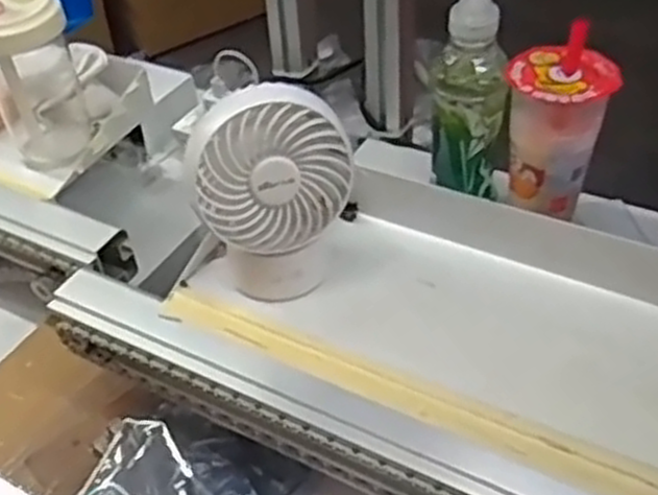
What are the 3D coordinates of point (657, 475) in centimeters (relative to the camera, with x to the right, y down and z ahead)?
(19.1, 13.3, 48.5)

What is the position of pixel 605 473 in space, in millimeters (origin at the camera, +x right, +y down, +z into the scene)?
(162, 133, 487)

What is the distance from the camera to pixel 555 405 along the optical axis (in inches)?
22.11

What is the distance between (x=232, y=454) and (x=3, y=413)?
0.682 feet

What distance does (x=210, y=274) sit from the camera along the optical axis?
0.632 m

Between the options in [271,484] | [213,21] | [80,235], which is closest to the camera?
[271,484]

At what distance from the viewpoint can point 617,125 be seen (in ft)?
6.221

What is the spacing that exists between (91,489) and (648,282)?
0.420 metres

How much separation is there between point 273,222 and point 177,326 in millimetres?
107

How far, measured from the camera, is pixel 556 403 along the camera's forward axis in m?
0.562

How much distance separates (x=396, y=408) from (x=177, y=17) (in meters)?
1.774

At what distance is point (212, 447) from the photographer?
0.628m

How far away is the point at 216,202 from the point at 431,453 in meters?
0.213

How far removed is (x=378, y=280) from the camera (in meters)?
0.616

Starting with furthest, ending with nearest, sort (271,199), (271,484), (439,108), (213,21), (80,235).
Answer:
1. (213,21)
2. (439,108)
3. (80,235)
4. (271,484)
5. (271,199)

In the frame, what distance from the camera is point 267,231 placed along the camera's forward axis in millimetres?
569

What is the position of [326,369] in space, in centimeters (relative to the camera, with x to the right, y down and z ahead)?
(-0.1, 8.3, 56.0)

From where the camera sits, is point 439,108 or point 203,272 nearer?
point 203,272

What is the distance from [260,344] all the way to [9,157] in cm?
34.4

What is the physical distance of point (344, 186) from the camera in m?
0.570

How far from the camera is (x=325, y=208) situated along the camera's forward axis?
1.880ft

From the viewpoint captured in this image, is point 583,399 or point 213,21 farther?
point 213,21

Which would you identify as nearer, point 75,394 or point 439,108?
point 75,394
